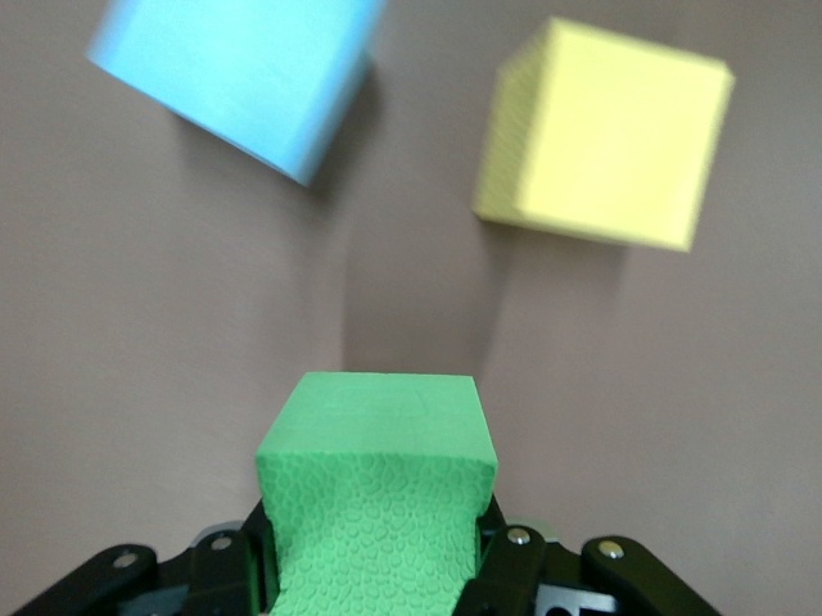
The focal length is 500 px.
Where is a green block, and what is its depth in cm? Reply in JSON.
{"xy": [378, 462], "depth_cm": 11.9}
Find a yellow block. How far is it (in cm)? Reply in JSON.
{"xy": [606, 118], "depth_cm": 15.7}
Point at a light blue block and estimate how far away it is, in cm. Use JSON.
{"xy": [266, 73], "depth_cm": 14.4}
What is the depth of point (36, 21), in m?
0.187
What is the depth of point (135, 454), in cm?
22.1
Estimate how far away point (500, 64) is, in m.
0.209
